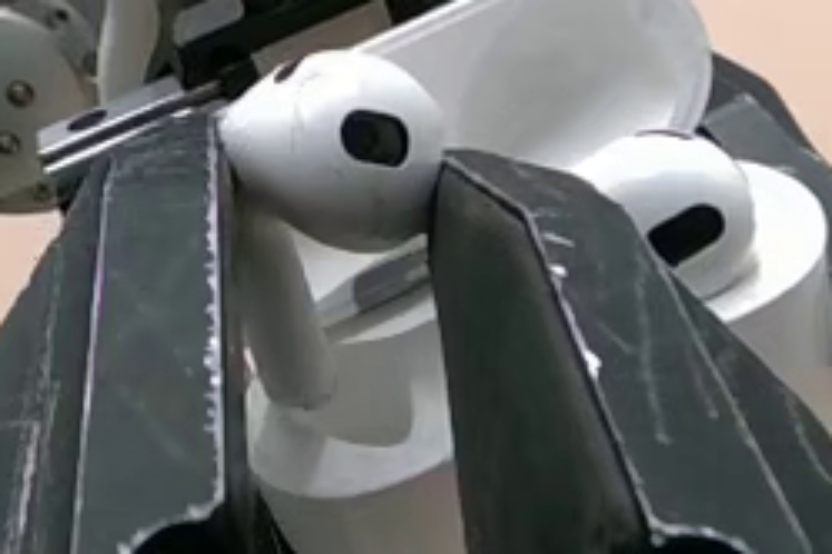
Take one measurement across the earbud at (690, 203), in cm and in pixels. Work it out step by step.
True size ≈ 1.4 cm
Opposite edges: (631, 139), (751, 269)
Size in pixels = √((751 − 631)² + (269 − 139)²) = 177 px
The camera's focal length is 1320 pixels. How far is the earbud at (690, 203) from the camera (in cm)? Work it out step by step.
Depth = focal length × true size / size in pixels = 1320 × 1.4 / 177 = 10.4 cm
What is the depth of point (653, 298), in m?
0.07
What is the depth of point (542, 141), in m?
0.12
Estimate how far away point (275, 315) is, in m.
0.11
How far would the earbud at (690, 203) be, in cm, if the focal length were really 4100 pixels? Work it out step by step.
Depth = focal length × true size / size in pixels = 4100 × 1.4 / 177 = 32.4 cm
